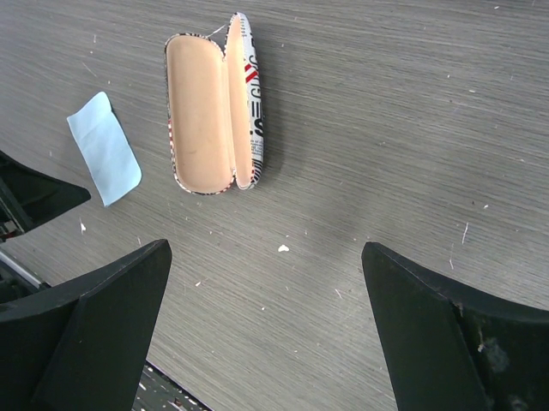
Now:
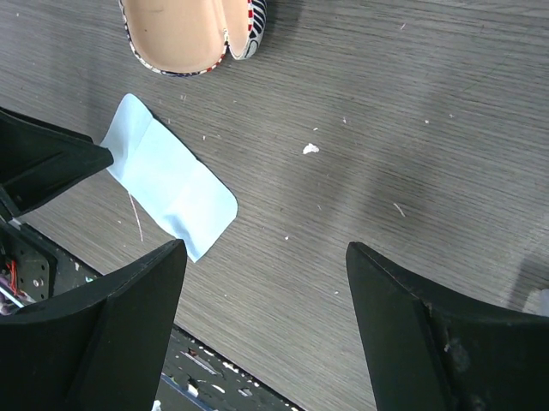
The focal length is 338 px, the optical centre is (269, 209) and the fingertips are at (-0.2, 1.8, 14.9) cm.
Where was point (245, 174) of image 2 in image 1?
[238, 261]
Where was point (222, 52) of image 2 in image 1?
[231, 181]
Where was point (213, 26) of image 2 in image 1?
[226, 165]
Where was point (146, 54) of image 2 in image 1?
[182, 180]
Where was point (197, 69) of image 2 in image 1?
[214, 191]
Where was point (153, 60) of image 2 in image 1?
[187, 184]
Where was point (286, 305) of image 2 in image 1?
[259, 360]
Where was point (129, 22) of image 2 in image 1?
[175, 160]
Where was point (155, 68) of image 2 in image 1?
[188, 189]
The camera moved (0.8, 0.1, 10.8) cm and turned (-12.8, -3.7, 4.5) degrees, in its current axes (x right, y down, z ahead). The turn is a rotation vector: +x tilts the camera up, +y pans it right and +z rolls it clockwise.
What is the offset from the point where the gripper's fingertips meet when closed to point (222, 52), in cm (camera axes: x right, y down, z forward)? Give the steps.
Match in image 1: (231, 181)
Lens distortion: small
Without the rotation = (231, 181) rotated by (12.8, 3.7, -4.5) degrees = (247, 105)
Parallax in y = 105 - 52 = 53 px
Pixels from centre = 105 - 209 = -104 px
Depth = (focal length * move down - pixels from centre * move ahead) / parallax = (338 * 0.1 - (-104) * 10.8) / 53 = (33.8 - (-1123.2)) / 53 = 1157 / 53 = 21.8 cm
Right of the camera = (x - centre x) * depth / focal length = (222 - 269) * 21.8 / 338 = -3.0 cm
Down from the camera = (y - centre y) * depth / focal length = (52 - 209) * 21.8 / 338 = -10.1 cm
From the fingertips = (right, down, depth) - fingertips = (-3.0, -10.1, 21.8) - (-0.2, 1.8, 14.9) = (-2.8, -11.9, 6.9) cm
If I closed now, would that point be between the fingertips? no
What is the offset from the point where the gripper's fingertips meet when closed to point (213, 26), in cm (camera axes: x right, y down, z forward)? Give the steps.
Match in image 1: (226, 165)
Lens distortion: small
Without the rotation = (226, 165) rotated by (12.8, 3.7, -4.5) degrees = (240, 88)
Parallax in y = 88 - 26 = 62 px
Pixels from centre = 88 - 209 = -121 px
Depth = (focal length * move down - pixels from centre * move ahead) / parallax = (338 * 0.1 - (-121) * 10.8) / 62 = (33.8 - (-1306.8)) / 62 = 1340.6 / 62 = 21.6 cm
Right of the camera ~ -3.7 cm
Down from the camera ~ -11.8 cm
From the fingertips = (right, down, depth) - fingertips = (-3.7, -11.8, 21.6) - (-0.2, 1.8, 14.9) = (-3.5, -13.6, 6.7) cm
If I closed now, would that point be between the fingertips? no
